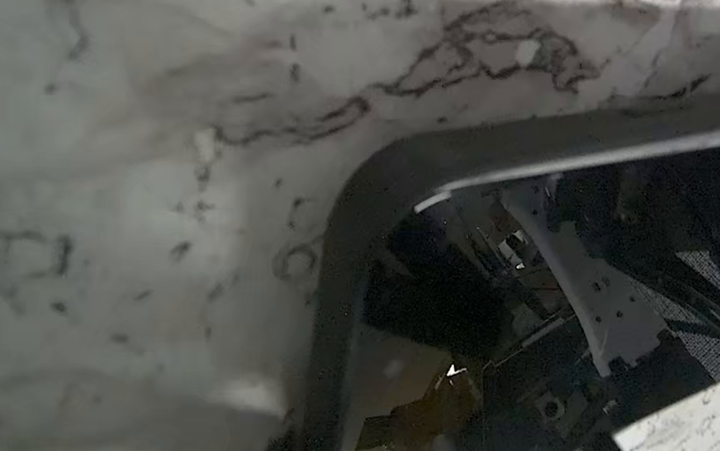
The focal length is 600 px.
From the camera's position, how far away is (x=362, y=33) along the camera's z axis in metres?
0.079

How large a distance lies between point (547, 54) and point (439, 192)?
1.41 inches

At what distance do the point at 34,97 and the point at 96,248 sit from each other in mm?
18

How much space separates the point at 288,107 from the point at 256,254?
2.0cm

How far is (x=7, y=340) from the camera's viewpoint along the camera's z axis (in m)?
0.076

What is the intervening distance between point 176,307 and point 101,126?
2.5 centimetres

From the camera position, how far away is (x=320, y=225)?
8.9 centimetres

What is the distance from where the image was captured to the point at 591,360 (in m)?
0.111

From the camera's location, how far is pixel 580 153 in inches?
3.40

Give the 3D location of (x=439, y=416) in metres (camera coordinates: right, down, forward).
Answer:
(0.013, 0.027, 0.099)

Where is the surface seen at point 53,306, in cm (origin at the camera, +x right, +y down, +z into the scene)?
(-3.5, 0.8, 7.7)

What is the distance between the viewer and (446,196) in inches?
3.10

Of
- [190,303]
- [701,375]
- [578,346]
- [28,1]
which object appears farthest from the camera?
[701,375]

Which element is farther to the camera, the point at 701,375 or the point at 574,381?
the point at 701,375

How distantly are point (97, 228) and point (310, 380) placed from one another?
38mm

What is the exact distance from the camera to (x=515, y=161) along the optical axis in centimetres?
8.2

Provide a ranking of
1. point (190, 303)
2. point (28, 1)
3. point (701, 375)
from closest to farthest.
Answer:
point (28, 1), point (190, 303), point (701, 375)

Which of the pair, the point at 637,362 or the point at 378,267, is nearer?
the point at 378,267

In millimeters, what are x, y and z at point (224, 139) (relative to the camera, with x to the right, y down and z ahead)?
(-16, -10, 77)

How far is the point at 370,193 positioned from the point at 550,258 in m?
0.032

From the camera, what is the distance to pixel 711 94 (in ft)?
0.381

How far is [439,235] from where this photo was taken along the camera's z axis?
0.268 ft

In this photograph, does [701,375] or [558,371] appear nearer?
[558,371]
